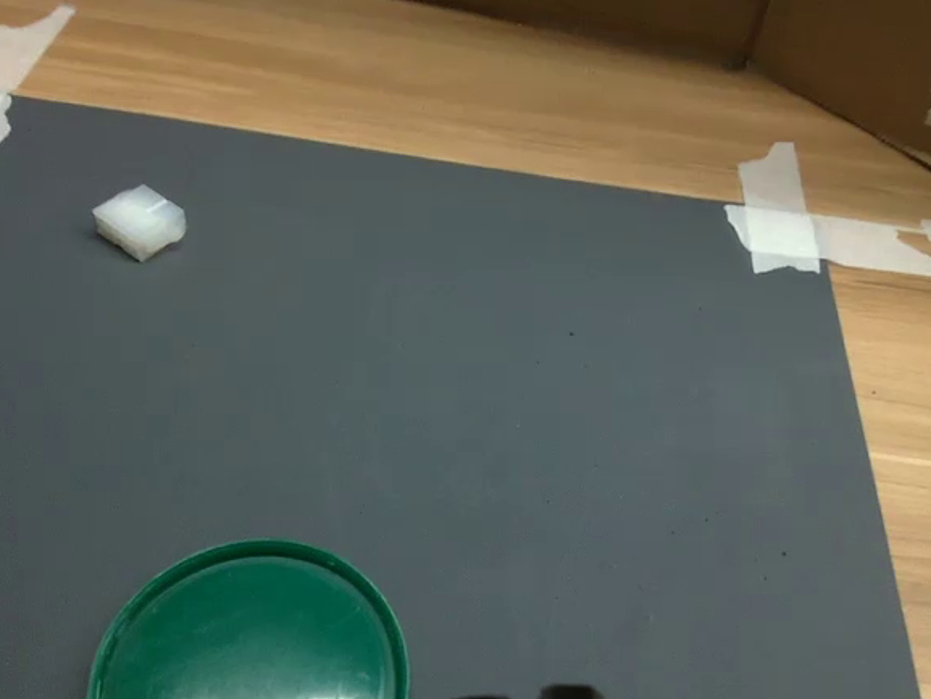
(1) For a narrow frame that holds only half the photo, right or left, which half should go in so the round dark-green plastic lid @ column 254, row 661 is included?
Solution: Left
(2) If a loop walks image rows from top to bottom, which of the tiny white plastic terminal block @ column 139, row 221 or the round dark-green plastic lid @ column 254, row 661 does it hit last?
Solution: The round dark-green plastic lid
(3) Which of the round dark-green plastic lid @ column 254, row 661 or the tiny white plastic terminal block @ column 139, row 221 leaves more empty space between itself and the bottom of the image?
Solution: The tiny white plastic terminal block
